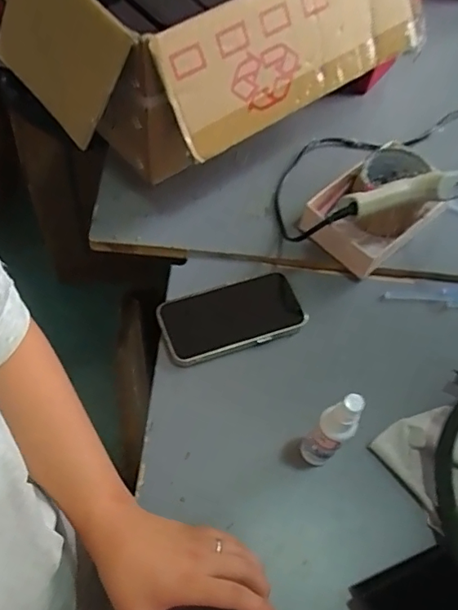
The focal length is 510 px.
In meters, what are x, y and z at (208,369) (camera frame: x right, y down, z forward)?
(-0.021, 0.068, 0.518)

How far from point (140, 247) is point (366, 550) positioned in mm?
402

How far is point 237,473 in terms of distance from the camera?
1.531 feet

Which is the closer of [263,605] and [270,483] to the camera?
[263,605]

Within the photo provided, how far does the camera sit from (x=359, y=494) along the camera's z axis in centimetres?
46.2

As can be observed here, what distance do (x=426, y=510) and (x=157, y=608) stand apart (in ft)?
0.86

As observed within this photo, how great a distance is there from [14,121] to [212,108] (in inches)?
28.22

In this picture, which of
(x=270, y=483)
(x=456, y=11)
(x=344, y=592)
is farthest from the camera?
(x=456, y=11)

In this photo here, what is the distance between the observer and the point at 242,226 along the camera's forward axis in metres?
0.63

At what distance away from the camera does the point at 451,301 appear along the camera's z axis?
594mm

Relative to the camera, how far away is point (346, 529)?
44.0cm

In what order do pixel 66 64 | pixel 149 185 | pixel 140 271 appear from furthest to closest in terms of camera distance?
1. pixel 140 271
2. pixel 149 185
3. pixel 66 64

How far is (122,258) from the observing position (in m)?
1.17

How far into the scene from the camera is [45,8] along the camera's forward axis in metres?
0.58

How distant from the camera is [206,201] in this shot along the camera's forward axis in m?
0.65

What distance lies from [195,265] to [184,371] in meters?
0.14

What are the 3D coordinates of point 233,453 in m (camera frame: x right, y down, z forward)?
(0.004, 0.146, 0.478)

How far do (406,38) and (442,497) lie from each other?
1.684 ft

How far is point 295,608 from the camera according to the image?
40.0 centimetres

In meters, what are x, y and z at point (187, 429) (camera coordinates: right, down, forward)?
(-0.041, 0.124, 0.486)

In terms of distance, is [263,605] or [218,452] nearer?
[263,605]

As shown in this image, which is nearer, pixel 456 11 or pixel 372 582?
pixel 372 582

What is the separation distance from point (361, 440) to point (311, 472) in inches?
2.31
